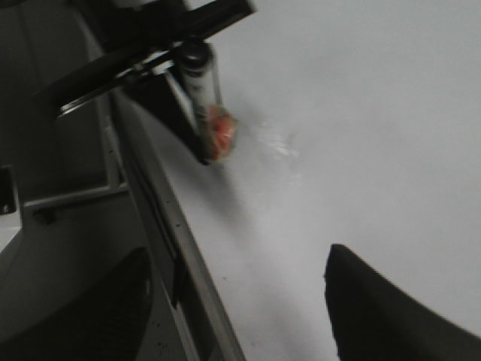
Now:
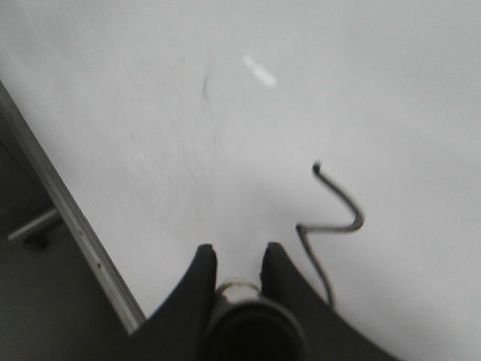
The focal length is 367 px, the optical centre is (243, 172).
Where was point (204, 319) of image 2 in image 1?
on the gripper
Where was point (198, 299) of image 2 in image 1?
on the gripper
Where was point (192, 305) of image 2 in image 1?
on the gripper
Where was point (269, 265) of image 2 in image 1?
on the gripper
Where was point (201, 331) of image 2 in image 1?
on the gripper
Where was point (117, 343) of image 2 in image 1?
on the gripper
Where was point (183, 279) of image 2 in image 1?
on the gripper
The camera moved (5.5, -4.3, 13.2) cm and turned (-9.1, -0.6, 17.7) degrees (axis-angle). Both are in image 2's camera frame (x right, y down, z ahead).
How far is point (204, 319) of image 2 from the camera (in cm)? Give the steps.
Same point in image 1: it moves with the camera, so can't triangulate
Depth by eye ≈ 7.5 cm
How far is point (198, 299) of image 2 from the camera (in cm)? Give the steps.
Same point in image 1: it moves with the camera, so can't triangulate
Depth by eye ≈ 8.1 cm
